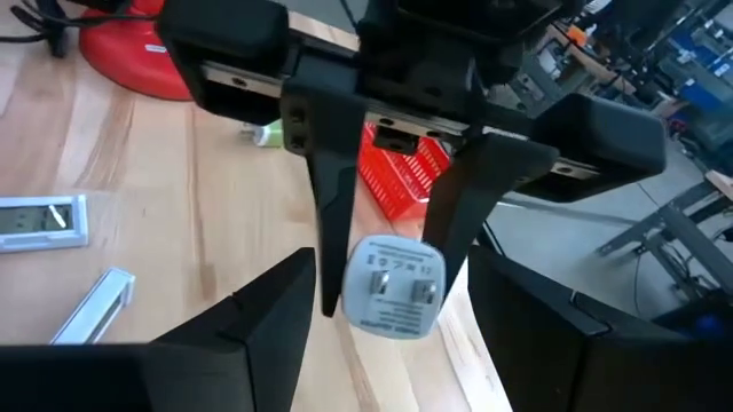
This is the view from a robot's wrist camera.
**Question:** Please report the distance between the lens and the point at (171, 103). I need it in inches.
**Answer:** roughly 15.2 inches

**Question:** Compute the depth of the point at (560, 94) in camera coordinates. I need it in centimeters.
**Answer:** roughly 314.2 centimeters

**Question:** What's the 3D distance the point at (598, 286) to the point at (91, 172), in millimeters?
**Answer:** roughly 2728 millimeters

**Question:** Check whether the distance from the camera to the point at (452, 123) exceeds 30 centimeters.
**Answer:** no

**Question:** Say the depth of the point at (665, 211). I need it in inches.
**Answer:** roughly 95.3 inches

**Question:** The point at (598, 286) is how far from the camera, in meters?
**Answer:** roughly 2.351 meters

